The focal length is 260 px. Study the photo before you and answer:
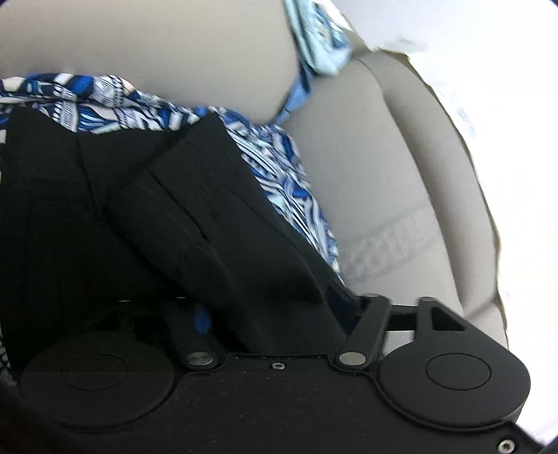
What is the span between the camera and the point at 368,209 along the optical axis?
447mm

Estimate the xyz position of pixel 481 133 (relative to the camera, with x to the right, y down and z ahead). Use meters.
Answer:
(0.470, -0.203, 0.437)

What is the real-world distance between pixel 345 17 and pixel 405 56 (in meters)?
0.31

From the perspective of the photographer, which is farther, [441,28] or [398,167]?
[441,28]

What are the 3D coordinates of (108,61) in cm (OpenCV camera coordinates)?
(-11.5, -10.9, 12.5)

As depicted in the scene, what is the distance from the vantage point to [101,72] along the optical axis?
0.13 m

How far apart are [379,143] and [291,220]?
25.4 cm

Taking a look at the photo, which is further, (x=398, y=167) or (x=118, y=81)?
(x=398, y=167)

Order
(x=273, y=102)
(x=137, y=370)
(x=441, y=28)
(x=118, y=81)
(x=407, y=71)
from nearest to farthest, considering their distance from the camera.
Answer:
(x=137, y=370) < (x=118, y=81) < (x=273, y=102) < (x=407, y=71) < (x=441, y=28)

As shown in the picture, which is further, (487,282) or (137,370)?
(487,282)

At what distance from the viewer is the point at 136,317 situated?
0.257ft

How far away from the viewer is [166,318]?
79 millimetres

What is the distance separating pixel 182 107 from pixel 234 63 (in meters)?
0.08

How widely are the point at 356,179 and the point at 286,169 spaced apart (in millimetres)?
138

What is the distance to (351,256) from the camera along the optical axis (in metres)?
0.47

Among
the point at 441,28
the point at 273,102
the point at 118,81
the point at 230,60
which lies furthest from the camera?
the point at 441,28

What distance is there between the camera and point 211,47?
0.20m

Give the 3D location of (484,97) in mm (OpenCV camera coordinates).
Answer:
(547, -328, 463)

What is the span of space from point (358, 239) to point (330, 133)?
199 millimetres

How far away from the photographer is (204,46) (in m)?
0.20

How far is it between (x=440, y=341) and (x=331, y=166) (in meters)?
0.41

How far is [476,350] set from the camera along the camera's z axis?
0.05 metres

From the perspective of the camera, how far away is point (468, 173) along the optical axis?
1.428ft
